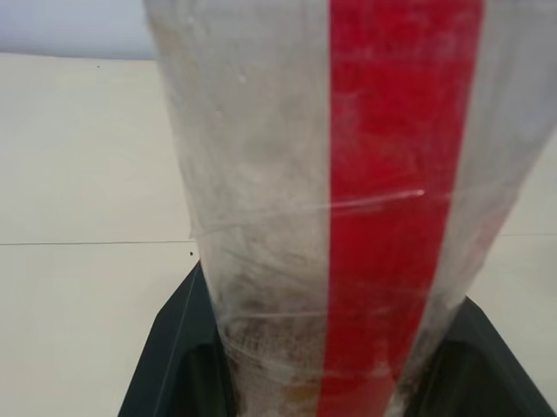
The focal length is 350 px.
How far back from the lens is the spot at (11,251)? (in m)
0.179
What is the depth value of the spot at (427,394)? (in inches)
2.7
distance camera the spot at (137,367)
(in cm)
5.9
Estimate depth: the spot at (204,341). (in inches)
2.4
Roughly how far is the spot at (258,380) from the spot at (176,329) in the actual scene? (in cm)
1.8
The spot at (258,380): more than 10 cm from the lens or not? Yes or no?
No
